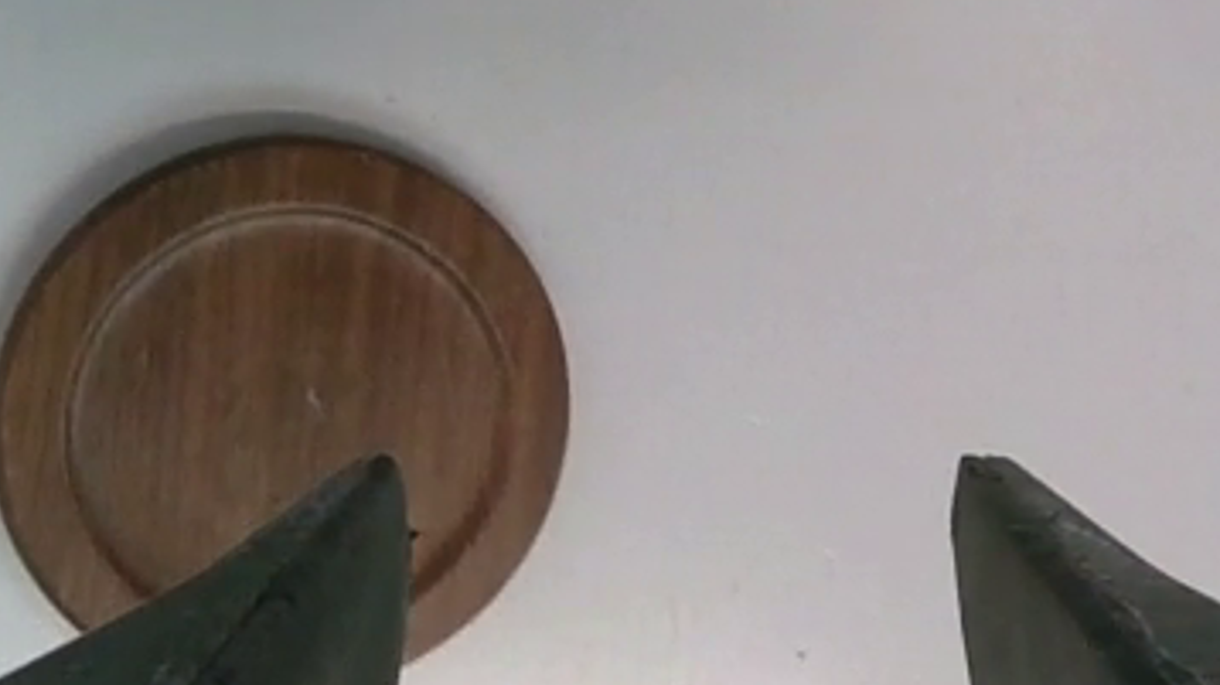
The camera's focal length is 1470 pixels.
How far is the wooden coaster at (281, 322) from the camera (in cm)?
22.8
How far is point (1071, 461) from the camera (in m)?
0.306
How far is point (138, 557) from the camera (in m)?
0.223
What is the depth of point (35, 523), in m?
0.216
